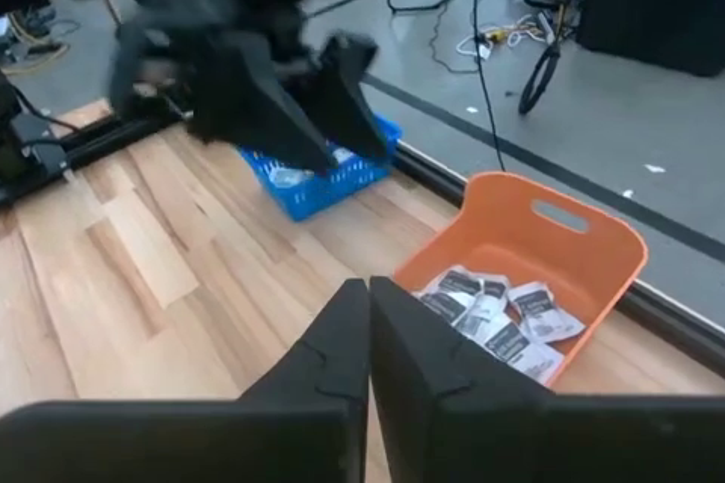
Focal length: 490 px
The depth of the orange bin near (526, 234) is 0.42 meters.
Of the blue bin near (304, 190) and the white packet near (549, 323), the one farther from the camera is the blue bin.
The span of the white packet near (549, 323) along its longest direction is 0.05 meters.
